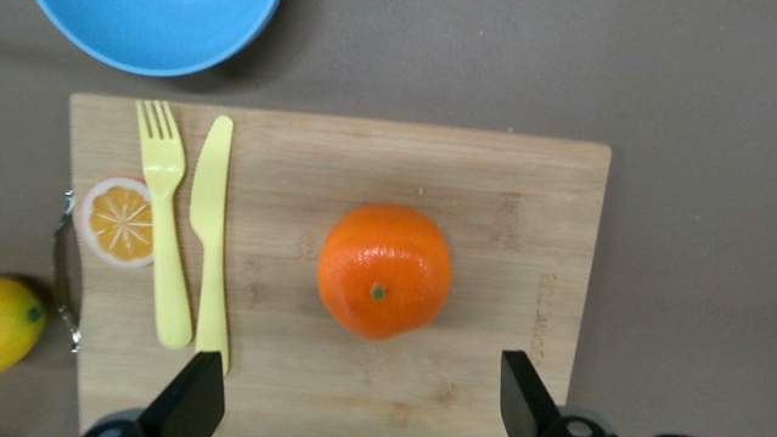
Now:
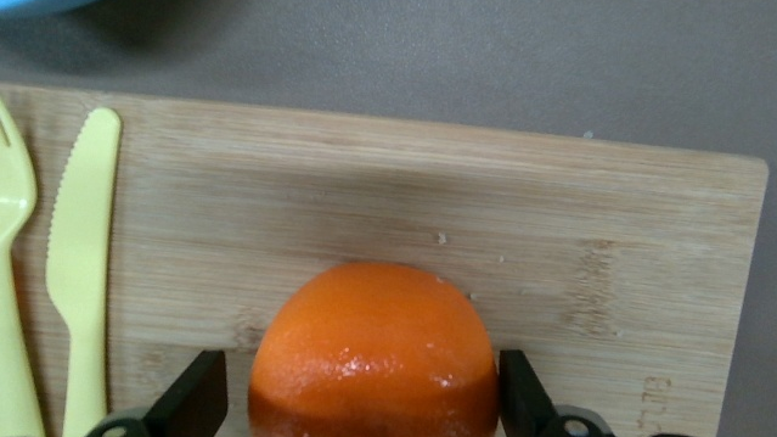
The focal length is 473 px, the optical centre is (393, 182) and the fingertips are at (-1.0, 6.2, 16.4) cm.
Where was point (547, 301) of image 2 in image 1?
[483, 228]
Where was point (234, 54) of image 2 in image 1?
[296, 81]
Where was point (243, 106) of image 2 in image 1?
[305, 114]
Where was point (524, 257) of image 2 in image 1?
[469, 202]
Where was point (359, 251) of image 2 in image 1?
[372, 198]
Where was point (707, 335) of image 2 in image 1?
[576, 249]
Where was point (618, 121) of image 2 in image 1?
[527, 121]
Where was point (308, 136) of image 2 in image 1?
[342, 132]
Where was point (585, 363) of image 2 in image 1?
[505, 265]
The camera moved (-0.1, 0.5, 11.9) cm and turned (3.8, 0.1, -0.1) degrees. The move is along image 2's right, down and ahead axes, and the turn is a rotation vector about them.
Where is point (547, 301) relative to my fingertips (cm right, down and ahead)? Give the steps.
Match in image 1: (483, 228)
Lens distortion: small
With the camera's turn undone = (483, 228) rotated by (-3.8, -0.1, 0.1) degrees = (483, 260)
Parallax in x = 483 − 547 = -64 px
Pixels from centre = 483 − 393 = 90 px
Depth = (focal length × move right − pixels from centre × move ahead) ÷ parallax = (473 × (-0.1) − 90 × 11.9) ÷ (-64) = (-47.3 − 1071) ÷ (-64) = -1118.3 ÷ (-64) = 17.5 cm
Right of the camera = (x − centre x) × depth ÷ focal length = (547 − 393) × 17.5 ÷ 473 = 5.7 cm
Down from the camera = (y − centre y) × depth ÷ focal length = (301 − 182) × 17.5 ÷ 473 = 4.4 cm
Offset = (right, down, depth) − fingertips = (5.7, 4.4, 17.5) − (-1.0, 6.2, 16.4) = (6.7, -1.8, 1.1) cm
Between the fingers? no
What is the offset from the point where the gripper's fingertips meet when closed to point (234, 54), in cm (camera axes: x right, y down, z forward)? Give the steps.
Match in image 1: (296, 81)
Lens distortion: small
With the camera's turn undone = (296, 81) rotated by (-3.8, -0.1, 0.1) degrees = (296, 113)
Parallax in x = 296 − 234 = 62 px
Pixels from centre = 296 − 393 = -97 px
Depth = (focal length × move right − pixels from centre × move ahead) ÷ parallax = (473 × (-0.1) − (-97) × 11.9) ÷ 62 = (-47.3 − (-1154.3)) ÷ 62 = 1107 ÷ 62 = 17.9 cm
Right of the camera = (x − centre x) × depth ÷ focal length = (234 − 393) × 17.9 ÷ 473 = -6.0 cm
Down from the camera = (y − centre y) × depth ÷ focal length = (54 − 182) × 17.9 ÷ 473 = -4.8 cm
Offset = (right, down, depth) − fingertips = (-6.0, -4.8, 17.9) − (-1.0, 6.2, 16.4) = (-5.0, -11.0, 1.5) cm
Between the fingers? no
